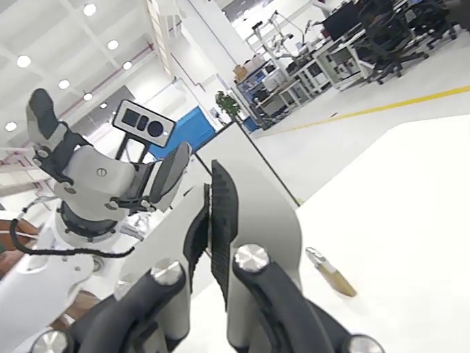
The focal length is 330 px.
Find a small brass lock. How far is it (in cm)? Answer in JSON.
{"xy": [331, 272], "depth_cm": 34.7}
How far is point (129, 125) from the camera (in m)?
0.356
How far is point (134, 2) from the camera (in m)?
5.857
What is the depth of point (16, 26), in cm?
433.9
